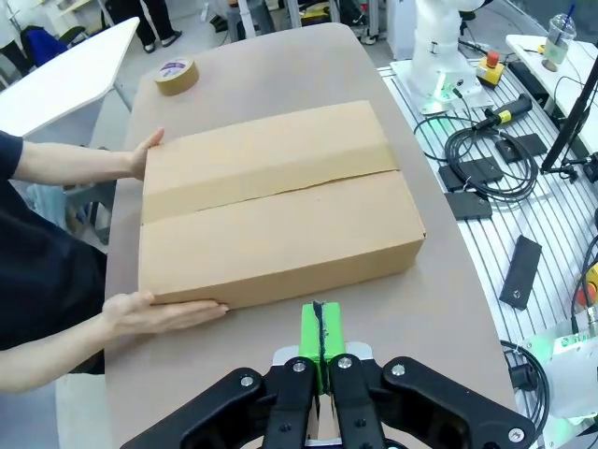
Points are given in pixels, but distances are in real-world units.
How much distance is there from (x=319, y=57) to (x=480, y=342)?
691 mm

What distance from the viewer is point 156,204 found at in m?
0.459

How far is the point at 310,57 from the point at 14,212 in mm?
720

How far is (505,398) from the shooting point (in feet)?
1.164

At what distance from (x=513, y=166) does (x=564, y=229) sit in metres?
0.197

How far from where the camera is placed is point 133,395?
1.404ft

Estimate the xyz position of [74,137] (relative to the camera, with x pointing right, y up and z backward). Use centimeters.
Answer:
(-169.9, 68.7, -213.7)

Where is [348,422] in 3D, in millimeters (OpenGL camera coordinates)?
(15, -56, -86)

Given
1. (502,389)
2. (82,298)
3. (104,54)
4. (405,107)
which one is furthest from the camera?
(104,54)

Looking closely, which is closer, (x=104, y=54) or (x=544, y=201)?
(x=544, y=201)

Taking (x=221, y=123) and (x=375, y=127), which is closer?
(x=375, y=127)

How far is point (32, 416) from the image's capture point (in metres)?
1.222

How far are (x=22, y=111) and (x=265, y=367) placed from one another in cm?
133.5

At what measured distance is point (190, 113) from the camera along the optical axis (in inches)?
27.76

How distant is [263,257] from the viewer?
39.8 cm

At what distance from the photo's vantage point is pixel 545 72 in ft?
2.464

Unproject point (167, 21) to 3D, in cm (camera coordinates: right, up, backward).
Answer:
(-117.4, 188.1, -253.6)

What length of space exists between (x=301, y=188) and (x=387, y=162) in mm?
121

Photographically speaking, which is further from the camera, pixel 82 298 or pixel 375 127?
pixel 82 298

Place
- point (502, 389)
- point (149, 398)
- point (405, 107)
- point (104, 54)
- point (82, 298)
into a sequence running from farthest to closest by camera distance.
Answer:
point (104, 54), point (405, 107), point (82, 298), point (149, 398), point (502, 389)

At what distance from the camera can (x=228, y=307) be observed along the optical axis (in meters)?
0.457

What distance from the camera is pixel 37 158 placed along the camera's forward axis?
0.483m

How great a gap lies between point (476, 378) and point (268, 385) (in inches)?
15.67
